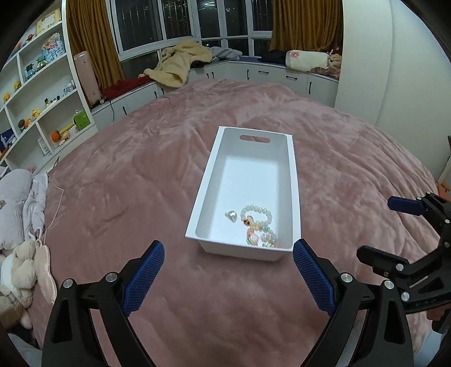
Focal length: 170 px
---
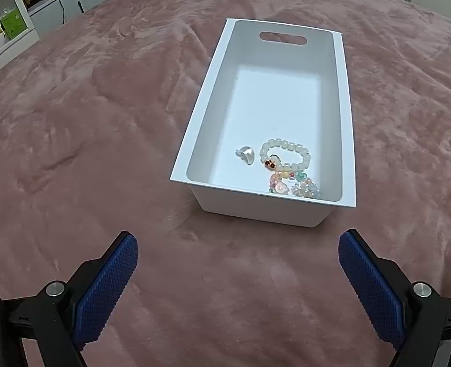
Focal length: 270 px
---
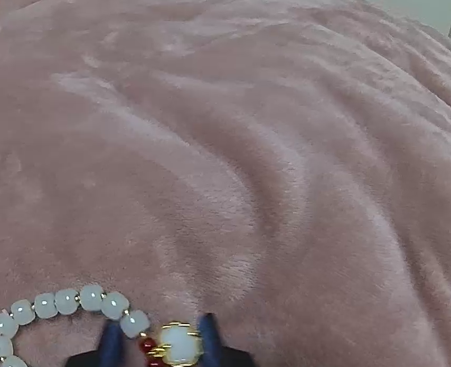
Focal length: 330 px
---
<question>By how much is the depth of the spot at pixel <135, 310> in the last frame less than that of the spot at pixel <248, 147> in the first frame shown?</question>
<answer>34.9 cm</answer>
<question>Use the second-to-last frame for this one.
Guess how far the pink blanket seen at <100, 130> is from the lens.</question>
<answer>41.4 cm</answer>
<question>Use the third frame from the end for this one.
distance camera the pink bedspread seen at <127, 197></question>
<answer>41.1 cm</answer>
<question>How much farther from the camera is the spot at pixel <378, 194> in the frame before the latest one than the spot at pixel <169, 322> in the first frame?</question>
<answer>7.2 cm</answer>
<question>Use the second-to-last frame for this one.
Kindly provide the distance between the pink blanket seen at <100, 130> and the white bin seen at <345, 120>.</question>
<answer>37.2 cm</answer>
